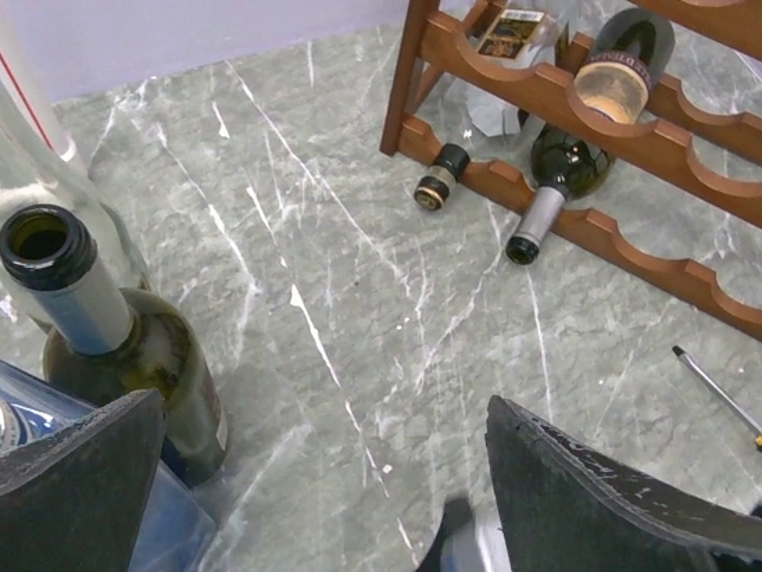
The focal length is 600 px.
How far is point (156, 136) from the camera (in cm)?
57.5
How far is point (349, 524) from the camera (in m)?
0.450
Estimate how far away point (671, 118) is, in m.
0.637
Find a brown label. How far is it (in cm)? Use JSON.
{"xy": [612, 86], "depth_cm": 54.2}
